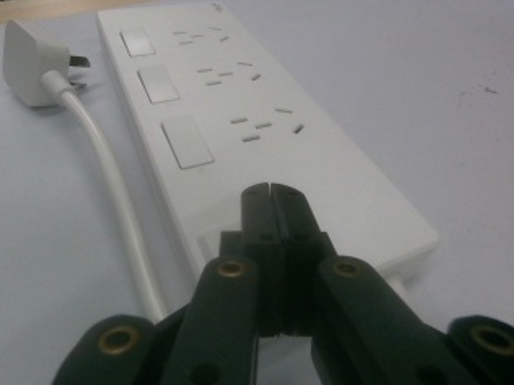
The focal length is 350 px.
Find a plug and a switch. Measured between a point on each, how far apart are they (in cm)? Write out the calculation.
Plug: at (37, 55), depth ≈ 16.9 cm
Switch: at (190, 153), depth ≈ 14.1 cm
Gap in the image plane ≈ 9.3 cm
Depth gap = 16.9 − 14.1 = 2.8 cm
Total distance = √(gap in the image plane² + depth gap²) = √(9.3² + 2.8²) = 9.7 cm
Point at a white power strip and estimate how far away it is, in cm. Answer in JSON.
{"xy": [236, 131], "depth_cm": 15.2}
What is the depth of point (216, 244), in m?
0.101
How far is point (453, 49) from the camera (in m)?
0.282
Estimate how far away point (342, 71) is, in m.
0.243
